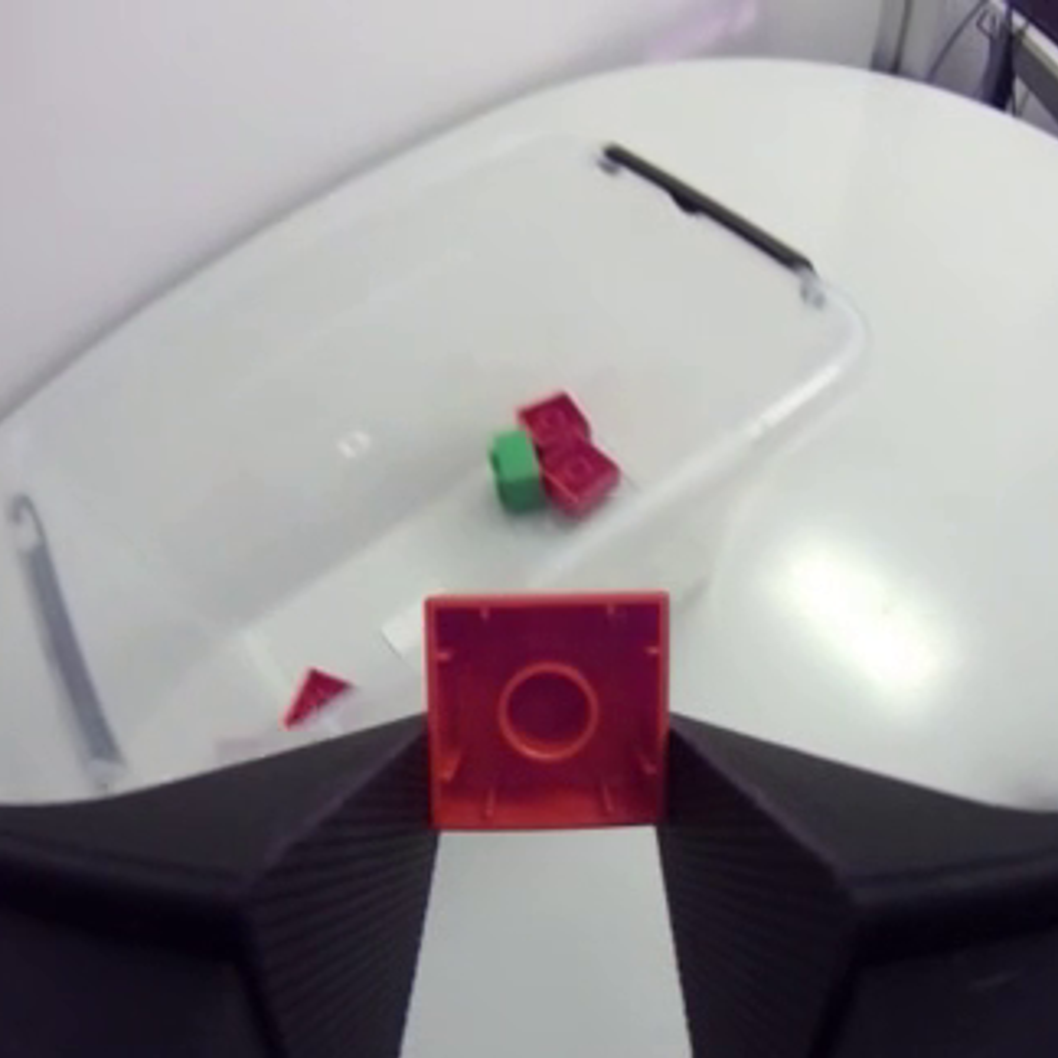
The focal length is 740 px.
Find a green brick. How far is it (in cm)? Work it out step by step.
Location: (517, 468)
Edge pixels: (507, 431), (525, 511)
Size in the image = sqrt((525 - 507)^2 + (511 - 431)^2) = 82 px
Real size ≈ 4.3 cm
Depth = focal length * real size / size in the image = 740 * 4.3 / 82 = 38.8 cm
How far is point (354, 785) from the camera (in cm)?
6.5
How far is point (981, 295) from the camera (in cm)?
48.1
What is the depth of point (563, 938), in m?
0.294
